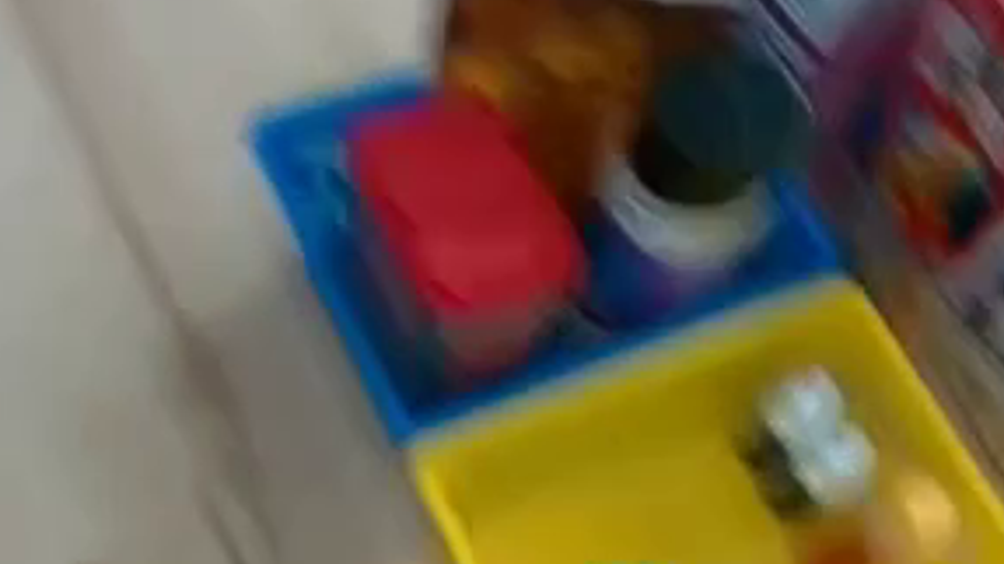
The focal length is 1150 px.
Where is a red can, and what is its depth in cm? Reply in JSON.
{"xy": [477, 246], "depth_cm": 30.0}
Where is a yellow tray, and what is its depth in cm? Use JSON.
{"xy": [592, 499], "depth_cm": 36.7}
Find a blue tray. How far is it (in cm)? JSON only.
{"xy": [299, 134], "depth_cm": 34.1}
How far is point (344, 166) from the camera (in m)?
0.32
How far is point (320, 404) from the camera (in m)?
0.37
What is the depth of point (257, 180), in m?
0.40
